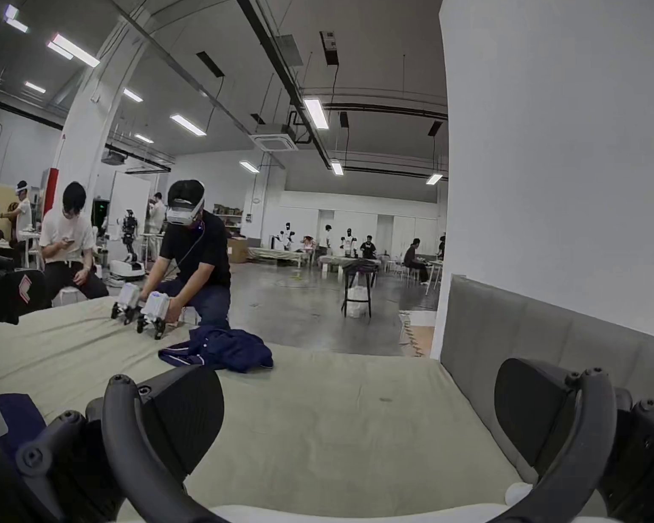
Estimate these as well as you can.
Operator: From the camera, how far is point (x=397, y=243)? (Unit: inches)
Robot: 330.8 inches
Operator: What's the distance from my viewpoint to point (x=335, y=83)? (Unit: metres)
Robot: 5.390 metres
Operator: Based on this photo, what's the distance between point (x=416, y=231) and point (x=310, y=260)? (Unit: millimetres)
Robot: 3999 millimetres
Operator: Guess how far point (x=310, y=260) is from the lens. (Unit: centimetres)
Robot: 862.8 centimetres
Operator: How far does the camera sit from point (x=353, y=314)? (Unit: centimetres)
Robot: 313.2 centimetres
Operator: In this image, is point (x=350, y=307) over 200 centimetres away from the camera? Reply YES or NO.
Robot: YES
